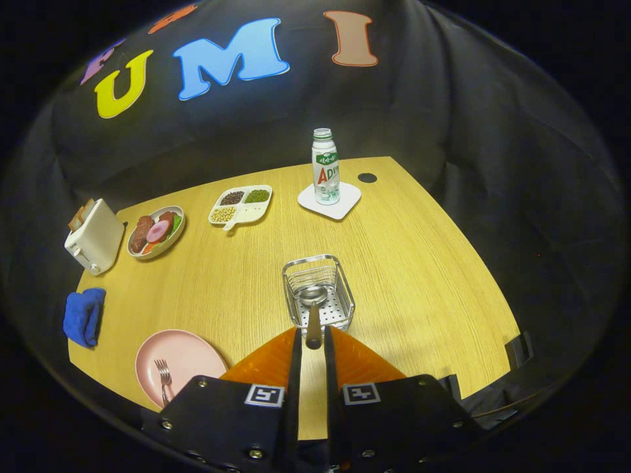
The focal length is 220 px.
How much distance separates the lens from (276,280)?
0.357 m

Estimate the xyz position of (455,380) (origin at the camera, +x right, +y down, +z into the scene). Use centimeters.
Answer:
(18.0, 20.6, 16.6)

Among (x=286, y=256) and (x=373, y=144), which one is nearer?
(x=286, y=256)

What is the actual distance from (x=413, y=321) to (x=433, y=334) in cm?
3.9

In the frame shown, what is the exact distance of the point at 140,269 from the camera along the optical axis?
40.3cm

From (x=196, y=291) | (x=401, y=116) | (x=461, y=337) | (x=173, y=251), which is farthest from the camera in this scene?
(x=401, y=116)

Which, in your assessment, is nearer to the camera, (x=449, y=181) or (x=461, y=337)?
(x=461, y=337)

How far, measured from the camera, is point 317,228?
44.3 cm

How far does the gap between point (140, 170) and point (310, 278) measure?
2.588 ft

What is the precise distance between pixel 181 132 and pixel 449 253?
2.692ft

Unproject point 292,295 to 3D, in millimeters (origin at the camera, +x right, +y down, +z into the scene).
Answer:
(-32, 93, 284)

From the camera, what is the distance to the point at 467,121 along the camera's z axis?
18.15 inches

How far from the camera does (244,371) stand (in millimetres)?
79

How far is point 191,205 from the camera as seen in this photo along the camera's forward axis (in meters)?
0.587

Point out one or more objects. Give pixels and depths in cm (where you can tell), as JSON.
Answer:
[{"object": "white coaster", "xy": [342, 203], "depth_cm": 47.7}, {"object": "wire cutlery holder", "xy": [319, 292]}]

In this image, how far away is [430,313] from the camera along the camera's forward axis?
0.895 ft

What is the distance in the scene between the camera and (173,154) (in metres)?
0.567

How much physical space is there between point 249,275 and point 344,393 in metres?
0.337
